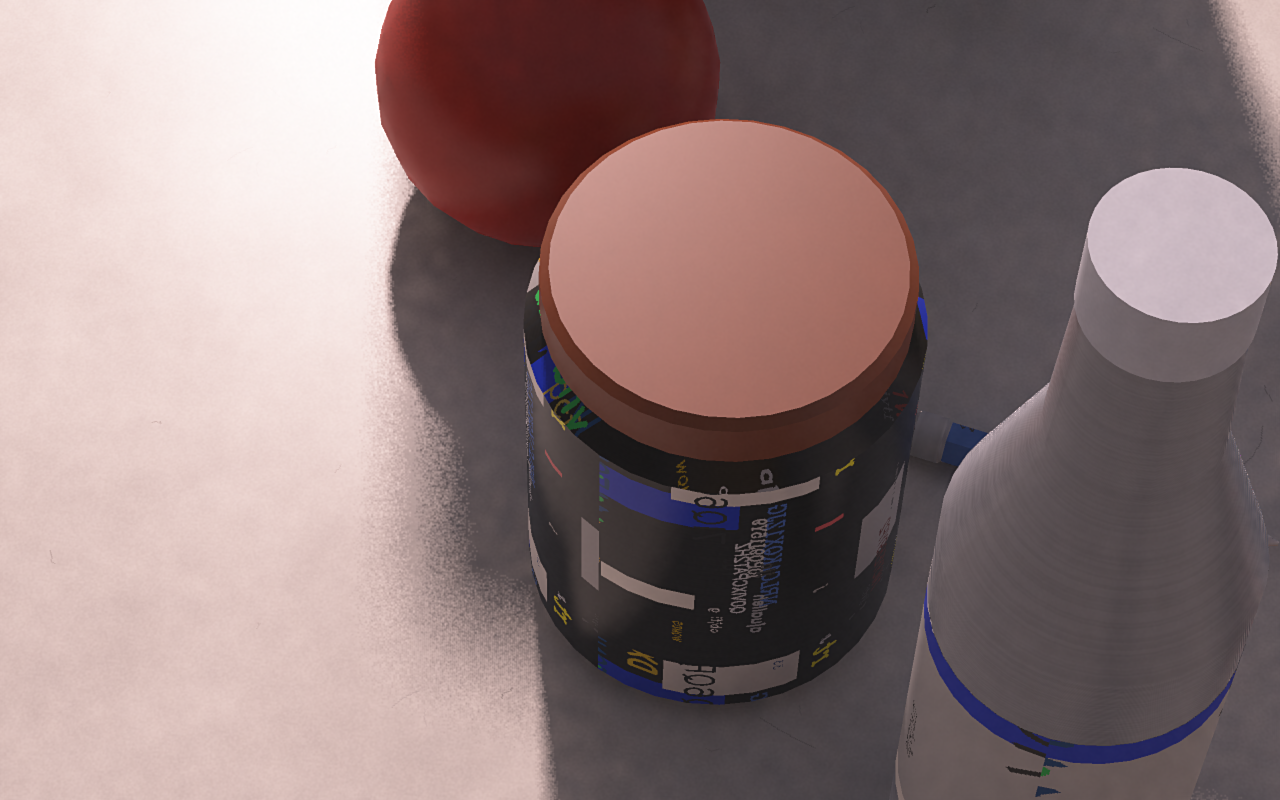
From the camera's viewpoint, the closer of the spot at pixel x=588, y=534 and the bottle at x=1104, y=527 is the bottle at x=1104, y=527.
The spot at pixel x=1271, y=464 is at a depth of seventy-seven centimetres.
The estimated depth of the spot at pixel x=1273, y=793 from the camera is seventy-three centimetres.
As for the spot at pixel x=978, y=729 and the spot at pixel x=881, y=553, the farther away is the spot at pixel x=881, y=553.
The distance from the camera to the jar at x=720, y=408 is sixty-four centimetres.
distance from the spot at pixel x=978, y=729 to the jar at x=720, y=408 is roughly eight centimetres
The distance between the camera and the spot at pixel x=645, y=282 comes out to sixty-six centimetres.
